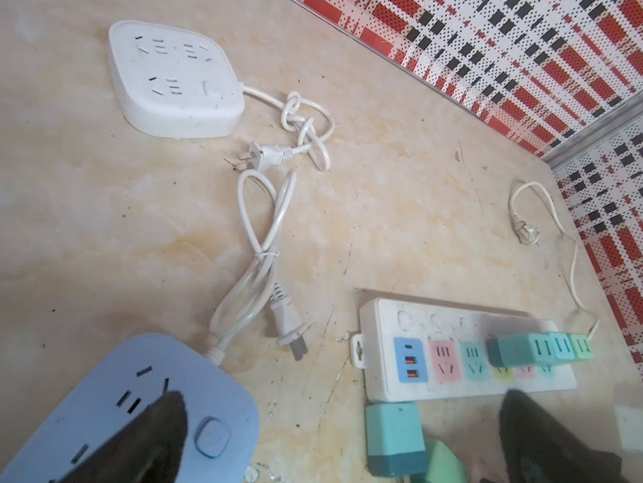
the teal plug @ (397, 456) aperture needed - 4 cm
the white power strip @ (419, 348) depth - 29 cm
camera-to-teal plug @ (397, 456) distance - 24 cm
